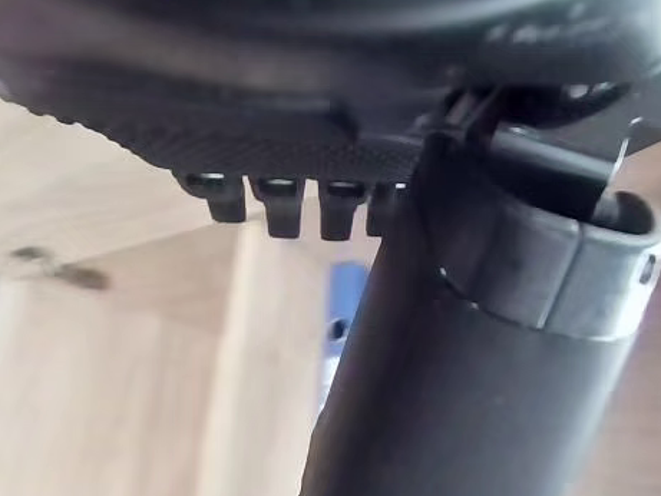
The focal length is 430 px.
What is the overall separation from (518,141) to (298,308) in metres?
0.363

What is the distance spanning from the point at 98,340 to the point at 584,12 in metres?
0.669

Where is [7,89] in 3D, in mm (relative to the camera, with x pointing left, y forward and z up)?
(38, 54, 18)

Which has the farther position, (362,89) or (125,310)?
(125,310)

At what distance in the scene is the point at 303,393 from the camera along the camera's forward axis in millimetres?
384

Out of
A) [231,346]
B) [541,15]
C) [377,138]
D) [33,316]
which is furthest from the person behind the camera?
[33,316]

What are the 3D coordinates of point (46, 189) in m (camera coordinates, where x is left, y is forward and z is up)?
(0.242, 0.387, 0.048)

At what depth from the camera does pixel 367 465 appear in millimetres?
53

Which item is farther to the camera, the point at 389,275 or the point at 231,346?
the point at 231,346

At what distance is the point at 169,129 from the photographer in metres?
0.066

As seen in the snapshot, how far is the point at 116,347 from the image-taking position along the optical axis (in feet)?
2.013

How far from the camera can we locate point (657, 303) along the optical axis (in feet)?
1.451

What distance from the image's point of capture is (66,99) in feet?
0.184

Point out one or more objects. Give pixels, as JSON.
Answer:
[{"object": "darker blue folder", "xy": [343, 311]}]

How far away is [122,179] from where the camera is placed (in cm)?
35.8

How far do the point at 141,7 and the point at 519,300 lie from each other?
0.044 metres

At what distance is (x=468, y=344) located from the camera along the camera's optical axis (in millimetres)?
45
